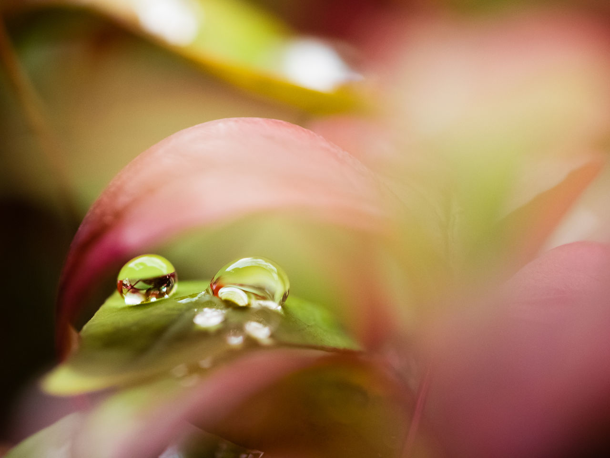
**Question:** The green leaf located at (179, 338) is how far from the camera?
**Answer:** Measured from the camera, the green leaf located at (179, 338) is 38 millimeters away.

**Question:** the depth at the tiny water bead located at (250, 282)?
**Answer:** Measured from the camera, the tiny water bead located at (250, 282) is 42 millimeters away.

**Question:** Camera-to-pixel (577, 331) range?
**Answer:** The z-distance from the camera to pixel (577, 331) is 45 millimeters.

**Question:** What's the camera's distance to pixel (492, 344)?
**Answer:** The distance between the camera and pixel (492, 344) comes out to 47 millimeters.

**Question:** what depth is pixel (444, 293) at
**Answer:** The distance from the camera to pixel (444, 293) is 44 millimeters.

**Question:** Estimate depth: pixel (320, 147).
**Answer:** The photo places pixel (320, 147) at a depth of 44 millimeters.

